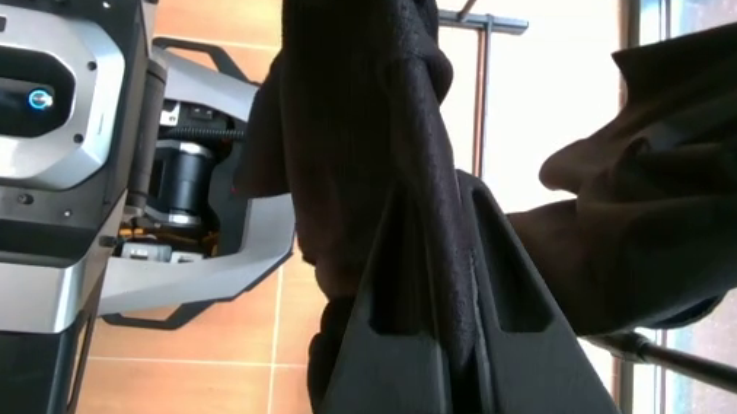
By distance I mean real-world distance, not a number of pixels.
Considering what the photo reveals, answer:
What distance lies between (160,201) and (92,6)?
678mm

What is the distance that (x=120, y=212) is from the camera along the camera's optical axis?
43.6 centimetres

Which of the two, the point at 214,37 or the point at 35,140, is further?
the point at 214,37

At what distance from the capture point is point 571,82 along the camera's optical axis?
129.9 centimetres

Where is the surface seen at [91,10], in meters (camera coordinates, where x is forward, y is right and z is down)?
(0.417, -0.238, -0.169)

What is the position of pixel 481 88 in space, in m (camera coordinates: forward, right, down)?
(1.285, 0.314, -0.331)

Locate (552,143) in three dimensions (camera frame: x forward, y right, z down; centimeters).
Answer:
(129.3, 52.1, -18.0)

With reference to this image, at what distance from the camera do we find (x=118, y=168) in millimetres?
424

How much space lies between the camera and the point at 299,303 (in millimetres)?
1241

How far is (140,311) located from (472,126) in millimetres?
923

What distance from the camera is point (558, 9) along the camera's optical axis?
1307mm

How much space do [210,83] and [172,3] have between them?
428 mm

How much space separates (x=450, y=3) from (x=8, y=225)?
1.197 m

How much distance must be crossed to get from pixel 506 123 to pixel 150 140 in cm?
100.1

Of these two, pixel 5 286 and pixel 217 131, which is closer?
pixel 5 286

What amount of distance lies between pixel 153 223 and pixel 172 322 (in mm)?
222

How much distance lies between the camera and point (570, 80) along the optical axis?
129.9 centimetres

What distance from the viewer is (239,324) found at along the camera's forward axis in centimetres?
123.2

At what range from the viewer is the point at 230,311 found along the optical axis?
48.62 inches

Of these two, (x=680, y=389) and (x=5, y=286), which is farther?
(x=680, y=389)

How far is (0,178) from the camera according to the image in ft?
1.283
